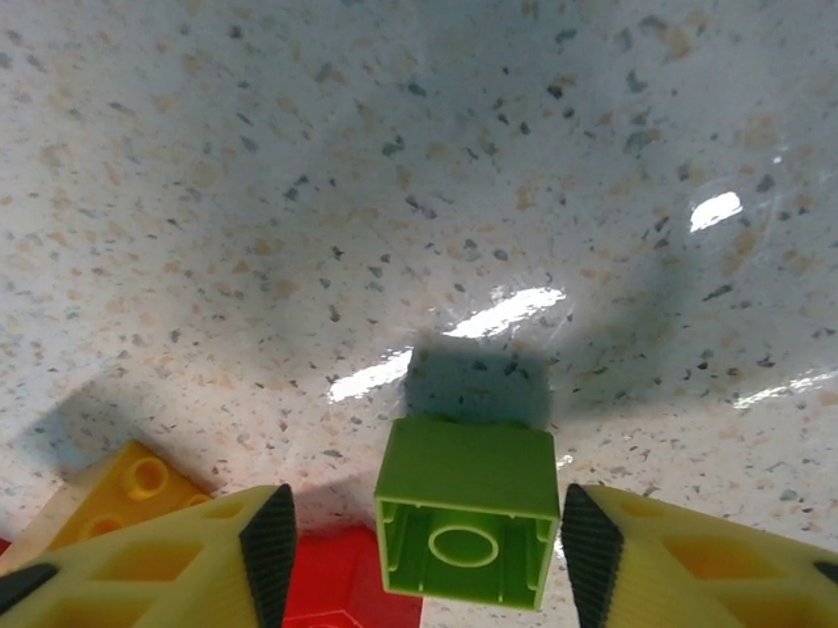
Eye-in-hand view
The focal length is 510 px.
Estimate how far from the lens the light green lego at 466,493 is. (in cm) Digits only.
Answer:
8.7
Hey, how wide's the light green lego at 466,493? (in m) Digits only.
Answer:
0.031
